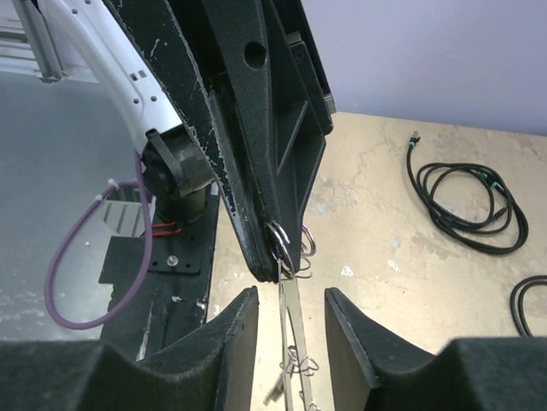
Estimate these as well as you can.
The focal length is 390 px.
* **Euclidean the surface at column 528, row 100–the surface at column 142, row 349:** 0.81m
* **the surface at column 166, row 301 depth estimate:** 0.47m
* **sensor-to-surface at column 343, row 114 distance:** 0.72m
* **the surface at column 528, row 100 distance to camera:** 0.73m
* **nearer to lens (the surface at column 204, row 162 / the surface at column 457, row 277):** The surface at column 204, row 162
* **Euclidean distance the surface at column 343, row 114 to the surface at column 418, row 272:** 0.34m
